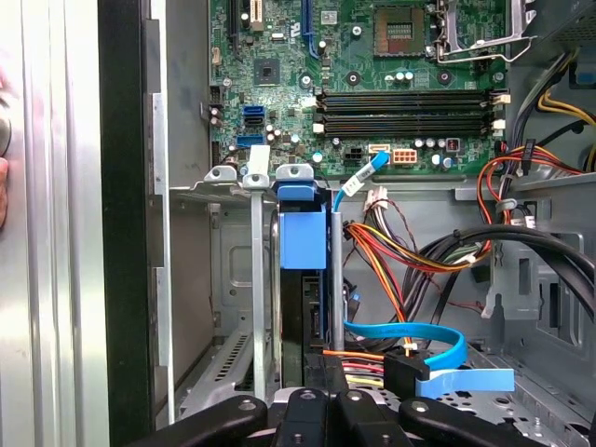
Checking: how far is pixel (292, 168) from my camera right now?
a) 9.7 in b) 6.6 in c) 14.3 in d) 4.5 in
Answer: b
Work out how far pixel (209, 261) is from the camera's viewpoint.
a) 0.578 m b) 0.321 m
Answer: b
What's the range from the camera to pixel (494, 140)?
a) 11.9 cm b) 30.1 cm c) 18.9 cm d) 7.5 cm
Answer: b
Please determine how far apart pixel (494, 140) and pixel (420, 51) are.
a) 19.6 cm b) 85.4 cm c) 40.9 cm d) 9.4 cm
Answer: d
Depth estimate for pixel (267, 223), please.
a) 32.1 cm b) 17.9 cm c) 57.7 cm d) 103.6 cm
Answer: b
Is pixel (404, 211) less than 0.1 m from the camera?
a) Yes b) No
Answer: b
